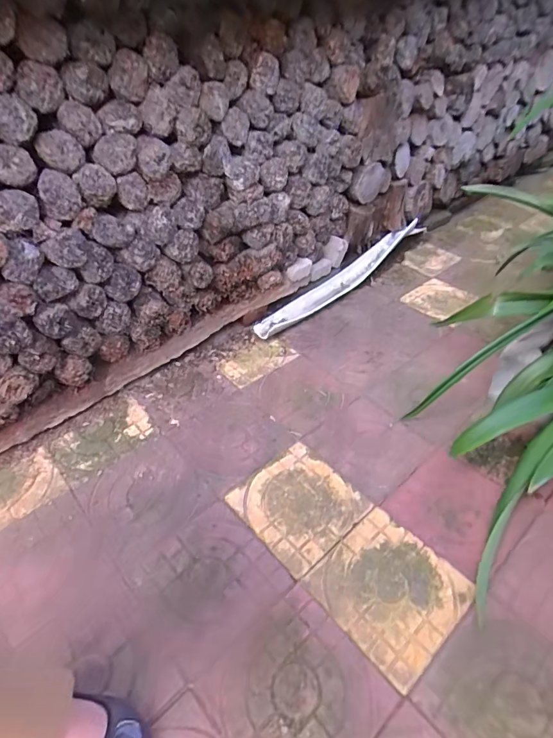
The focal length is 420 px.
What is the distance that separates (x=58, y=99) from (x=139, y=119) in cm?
17.7

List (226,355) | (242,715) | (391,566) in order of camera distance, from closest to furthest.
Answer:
(242,715), (391,566), (226,355)

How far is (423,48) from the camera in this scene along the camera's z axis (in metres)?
1.566

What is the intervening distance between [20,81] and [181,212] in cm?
42.8

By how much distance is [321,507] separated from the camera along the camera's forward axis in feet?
3.159

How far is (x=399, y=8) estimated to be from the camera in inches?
57.82

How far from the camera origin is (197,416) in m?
1.172

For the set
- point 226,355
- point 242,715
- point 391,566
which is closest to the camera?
point 242,715

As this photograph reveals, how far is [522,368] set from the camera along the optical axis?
3.500 ft

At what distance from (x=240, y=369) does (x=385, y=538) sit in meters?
0.651

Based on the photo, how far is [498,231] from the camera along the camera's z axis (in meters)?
2.088

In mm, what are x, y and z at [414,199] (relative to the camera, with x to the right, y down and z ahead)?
(637, -782, 1940)

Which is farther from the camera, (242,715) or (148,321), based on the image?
(148,321)

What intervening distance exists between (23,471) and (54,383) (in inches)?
9.49

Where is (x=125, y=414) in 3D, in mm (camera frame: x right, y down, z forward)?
(-417, 125, 1163)

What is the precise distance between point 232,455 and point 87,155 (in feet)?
2.607

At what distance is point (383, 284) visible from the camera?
1742 millimetres

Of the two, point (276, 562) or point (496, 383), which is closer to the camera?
point (276, 562)

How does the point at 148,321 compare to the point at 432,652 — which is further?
the point at 148,321

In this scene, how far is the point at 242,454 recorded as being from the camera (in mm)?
1068

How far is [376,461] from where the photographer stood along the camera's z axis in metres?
1.055

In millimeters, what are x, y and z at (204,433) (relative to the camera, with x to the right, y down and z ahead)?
(-191, 171, 1114)

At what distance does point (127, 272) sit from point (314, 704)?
1.034m
